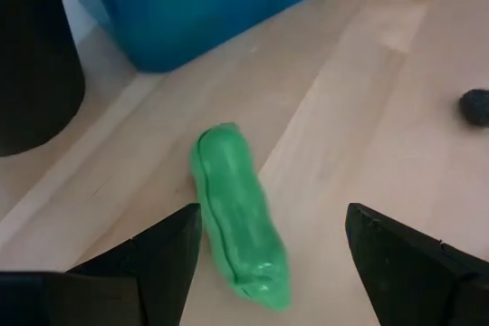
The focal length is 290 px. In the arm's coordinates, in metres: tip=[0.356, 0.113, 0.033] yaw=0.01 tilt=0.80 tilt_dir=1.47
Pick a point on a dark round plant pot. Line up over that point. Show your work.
Dark round plant pot: pixel (14, 76)
Where the gripper would land: (262, 223)
Gap right in the picture ≈ -0.099 m
Gap up in the picture ≈ 0.049 m
Picture right, in the arm's axes = (cos(yaw), sin(yaw)) = (cos(0.01), sin(0.01)) = (1.000, 0.010)
Picture up, in the arm's axes = (-sin(yaw), cos(yaw)) = (-0.010, 1.000)
Move = gap right × picture right + gap up × picture up = -0.099 × (1.000, 0.010) + 0.049 × (-0.010, 1.000) = (-0.099, 0.048) m
Target = tip + move = (0.356, 0.113) + (-0.099, 0.048) = (0.257, 0.161) m
Distance to move = √((-0.099)² + 0.048²) = 0.110 m
Lined up before moving (within 0.02 m)? 0.110 ≥ 0.02, so no
